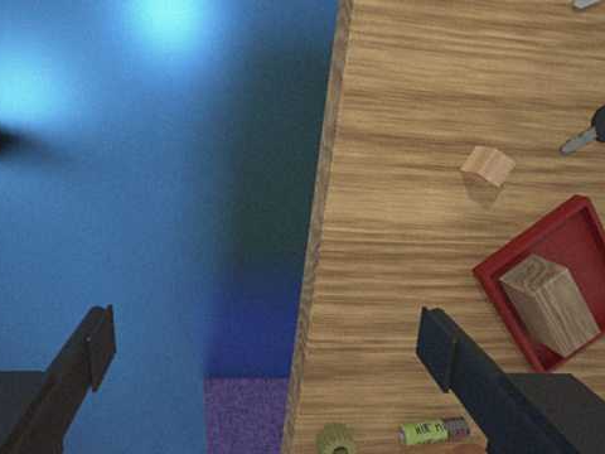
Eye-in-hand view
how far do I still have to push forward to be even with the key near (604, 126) The forward distance from the fingertips along the gripper's pointing direction to the key near (604, 126) is 15.2 centimeters.
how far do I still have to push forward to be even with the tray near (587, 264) The forward distance from the fingertips along the gripper's pointing direction to the tray near (587, 264) is 15.2 centimeters.
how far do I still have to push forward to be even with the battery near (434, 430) The forward distance from the fingertips along the gripper's pointing direction to the battery near (434, 430) is 12.7 centimeters.
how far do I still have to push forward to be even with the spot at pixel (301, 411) The forward distance from the fingertips along the gripper's pointing direction to the spot at pixel (301, 411) is 12.7 centimeters.
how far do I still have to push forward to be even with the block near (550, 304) The forward distance from the fingertips along the gripper's pointing direction to the block near (550, 304) is 11.5 centimeters.
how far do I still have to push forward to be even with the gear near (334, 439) The forward distance from the fingertips along the gripper's pointing direction to the gear near (334, 439) is 11.5 centimeters.
